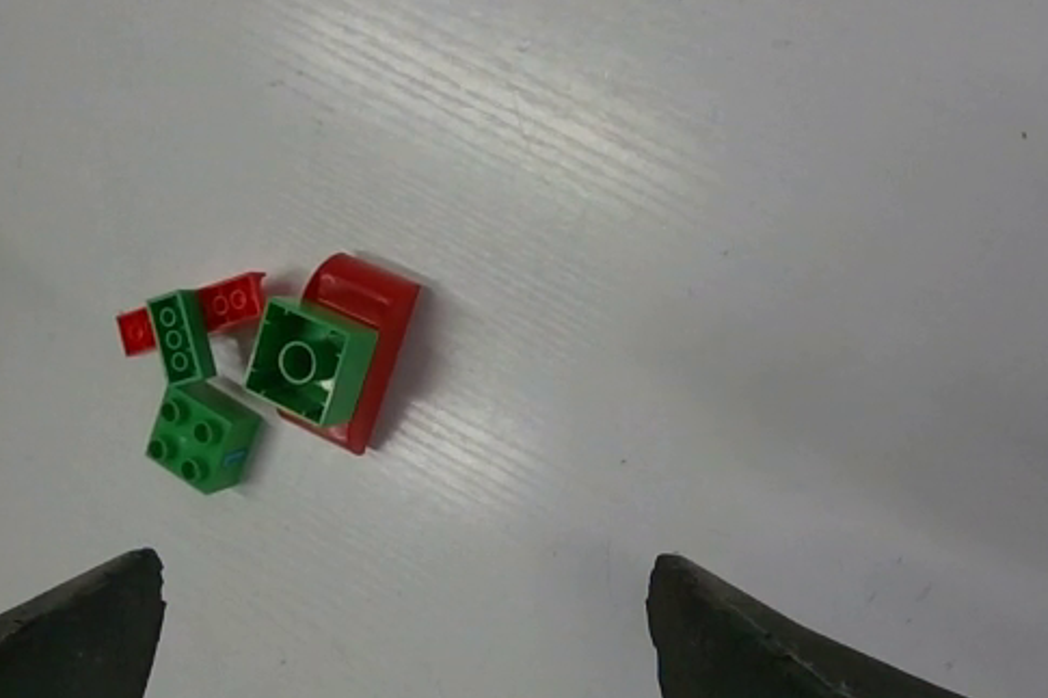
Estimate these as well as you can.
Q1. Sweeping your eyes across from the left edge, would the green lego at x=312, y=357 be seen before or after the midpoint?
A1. before

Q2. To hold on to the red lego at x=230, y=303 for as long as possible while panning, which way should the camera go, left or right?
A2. left

